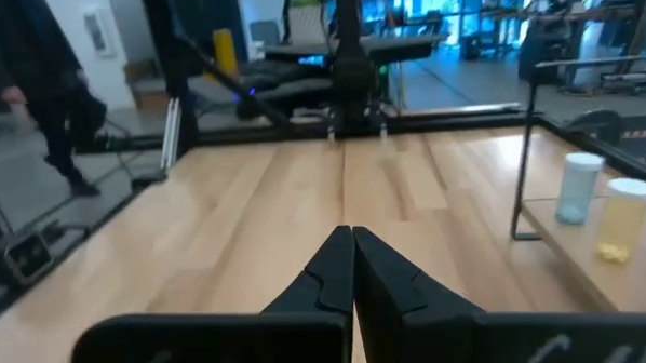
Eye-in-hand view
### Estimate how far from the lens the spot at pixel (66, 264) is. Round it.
Approximately 40cm.

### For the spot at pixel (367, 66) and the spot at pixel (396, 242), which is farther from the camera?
The spot at pixel (367, 66).

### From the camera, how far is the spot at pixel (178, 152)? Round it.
Approximately 73cm.

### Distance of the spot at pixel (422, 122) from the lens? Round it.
Approximately 73cm.

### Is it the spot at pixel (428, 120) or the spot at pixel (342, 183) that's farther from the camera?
The spot at pixel (428, 120).

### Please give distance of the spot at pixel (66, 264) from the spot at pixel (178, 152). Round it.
Approximately 36cm.

